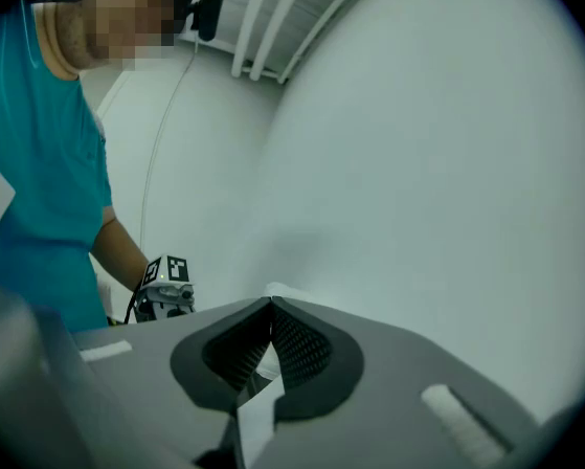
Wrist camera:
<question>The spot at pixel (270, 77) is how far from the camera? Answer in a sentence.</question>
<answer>The camera is 111.0cm from the spot at pixel (270, 77).</answer>
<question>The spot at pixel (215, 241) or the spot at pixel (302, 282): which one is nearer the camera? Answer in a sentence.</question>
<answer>That would be the spot at pixel (302, 282).</answer>
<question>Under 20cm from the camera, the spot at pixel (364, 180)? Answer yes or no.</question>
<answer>no</answer>
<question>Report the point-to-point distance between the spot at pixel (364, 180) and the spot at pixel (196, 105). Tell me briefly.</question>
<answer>Looks like 143.3cm.</answer>
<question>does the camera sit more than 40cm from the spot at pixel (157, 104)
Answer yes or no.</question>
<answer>yes</answer>
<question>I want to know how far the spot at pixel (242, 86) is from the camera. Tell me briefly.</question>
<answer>101.5cm.</answer>
